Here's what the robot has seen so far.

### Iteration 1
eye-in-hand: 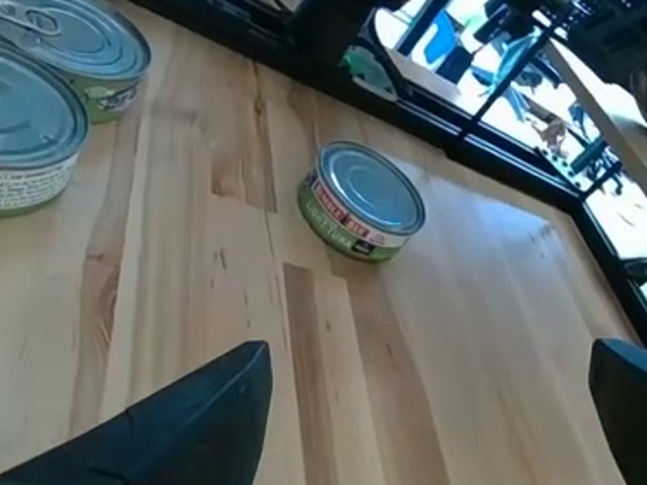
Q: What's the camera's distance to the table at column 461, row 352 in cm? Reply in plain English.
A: The distance between the lens and the table at column 461, row 352 is 36.7 centimeters.
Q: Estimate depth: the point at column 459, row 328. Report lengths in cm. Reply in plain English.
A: The point at column 459, row 328 is at a depth of 38.4 centimeters.
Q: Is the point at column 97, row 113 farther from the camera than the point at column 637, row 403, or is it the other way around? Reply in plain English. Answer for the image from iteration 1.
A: When the point at column 97, row 113 and the point at column 637, row 403 are compared by camera distance, the farther is the point at column 97, row 113.
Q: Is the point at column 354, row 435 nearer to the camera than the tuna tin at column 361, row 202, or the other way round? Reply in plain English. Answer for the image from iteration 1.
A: When the tuna tin at column 361, row 202 and the point at column 354, row 435 are compared by distance to the camera, the closer is the point at column 354, row 435.

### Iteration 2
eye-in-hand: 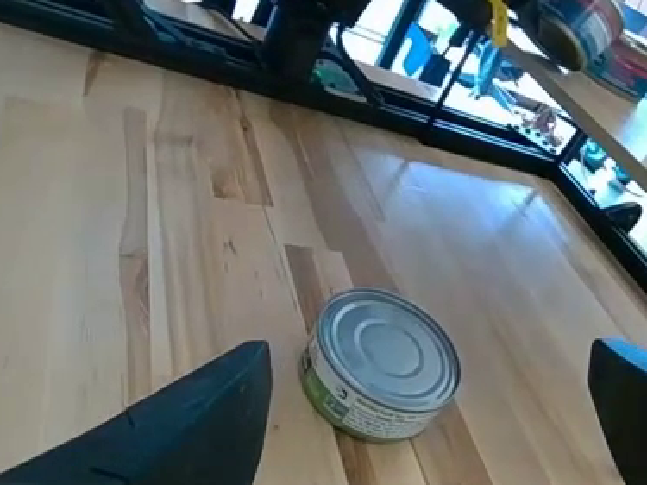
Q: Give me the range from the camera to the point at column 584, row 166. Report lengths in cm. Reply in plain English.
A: Relative to the camera, the point at column 584, row 166 sits at a depth of 70.2 centimeters.
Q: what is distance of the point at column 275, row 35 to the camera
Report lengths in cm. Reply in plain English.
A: The distance from the camera to the point at column 275, row 35 is 54.5 centimeters.

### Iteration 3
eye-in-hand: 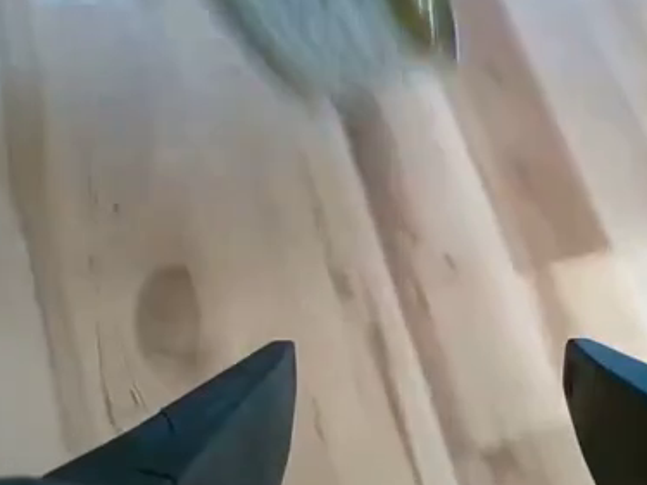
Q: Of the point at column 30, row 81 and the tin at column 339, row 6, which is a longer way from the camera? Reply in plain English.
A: Comparing the point at column 30, row 81 with the tin at column 339, row 6, the object at greater depth is the tin at column 339, row 6.
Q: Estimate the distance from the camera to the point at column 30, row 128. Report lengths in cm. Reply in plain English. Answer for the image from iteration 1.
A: The distance from the camera to the point at column 30, row 128 is 26.5 centimeters.
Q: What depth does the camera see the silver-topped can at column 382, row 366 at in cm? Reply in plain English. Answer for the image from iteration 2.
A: The distance between the camera and the silver-topped can at column 382, row 366 comes out to 28.7 centimeters.
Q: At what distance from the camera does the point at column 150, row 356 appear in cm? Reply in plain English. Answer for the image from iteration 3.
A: The point at column 150, row 356 sits 15.2 centimeters from the camera.
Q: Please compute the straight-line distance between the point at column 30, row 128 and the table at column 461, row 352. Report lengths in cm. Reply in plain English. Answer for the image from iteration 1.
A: The table at column 461, row 352 lies at a distance from the point at column 30, row 128 of about 27.4 centimeters.
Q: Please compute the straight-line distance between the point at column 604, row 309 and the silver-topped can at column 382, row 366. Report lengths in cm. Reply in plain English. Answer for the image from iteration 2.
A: A straight line from the point at column 604, row 309 to the silver-topped can at column 382, row 366 would be 30.9 centimeters long.
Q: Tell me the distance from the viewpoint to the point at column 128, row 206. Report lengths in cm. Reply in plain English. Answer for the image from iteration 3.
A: The point at column 128, row 206 is at a depth of 16.7 centimeters.
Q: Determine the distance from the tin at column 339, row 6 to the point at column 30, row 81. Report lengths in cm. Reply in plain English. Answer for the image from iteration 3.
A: In the real scene, the tin at column 339, row 6 and the point at column 30, row 81 are separated by 10.8 centimeters, point to point.
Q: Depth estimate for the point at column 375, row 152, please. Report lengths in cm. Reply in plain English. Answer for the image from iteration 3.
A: Seen from the camera, the point at column 375, row 152 lies at a depth of 19.1 centimeters.
